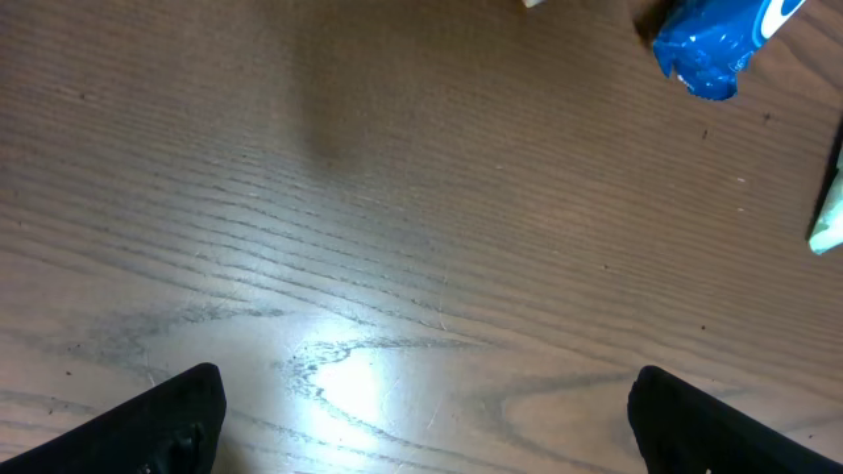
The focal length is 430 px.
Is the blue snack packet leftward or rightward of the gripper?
Confirmed: right.

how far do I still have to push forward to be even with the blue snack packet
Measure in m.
I'd say 0.128m.

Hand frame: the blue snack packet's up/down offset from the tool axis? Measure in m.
A correction of 0.072m up.

